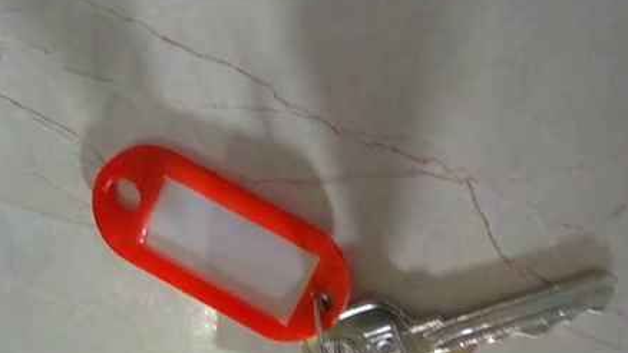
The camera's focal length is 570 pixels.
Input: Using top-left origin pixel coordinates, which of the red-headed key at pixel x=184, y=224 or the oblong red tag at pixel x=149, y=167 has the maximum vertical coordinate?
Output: The red-headed key
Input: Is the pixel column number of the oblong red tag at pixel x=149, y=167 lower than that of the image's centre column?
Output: Yes
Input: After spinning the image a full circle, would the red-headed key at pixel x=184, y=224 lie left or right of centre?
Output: Left
